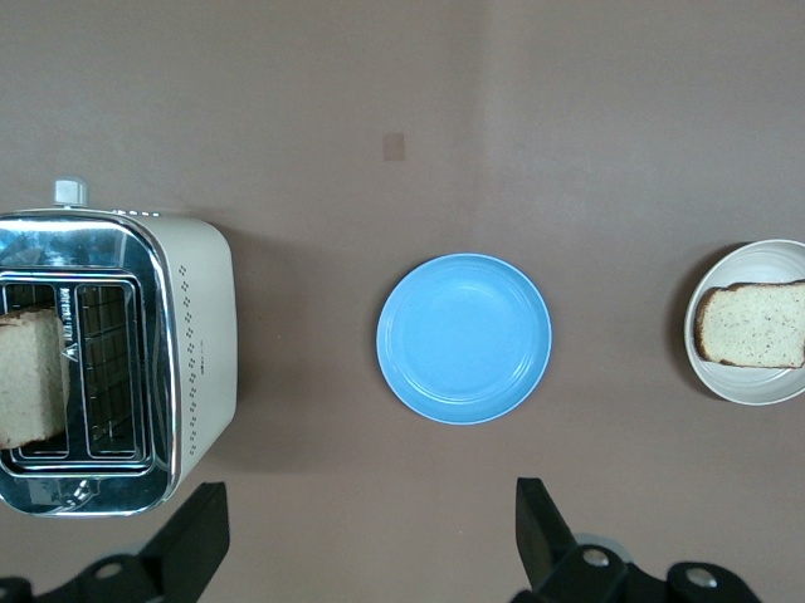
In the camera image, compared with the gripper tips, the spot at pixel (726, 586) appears lower.
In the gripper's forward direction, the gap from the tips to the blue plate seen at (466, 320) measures 0.40 m.
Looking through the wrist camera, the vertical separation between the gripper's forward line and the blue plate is 0.01 m up.
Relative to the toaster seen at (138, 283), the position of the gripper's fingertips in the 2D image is lower.
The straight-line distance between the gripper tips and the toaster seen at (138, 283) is 0.29 m.
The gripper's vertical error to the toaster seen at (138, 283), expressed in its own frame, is 0.06 m up.
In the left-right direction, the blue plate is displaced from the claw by 0.08 m right.
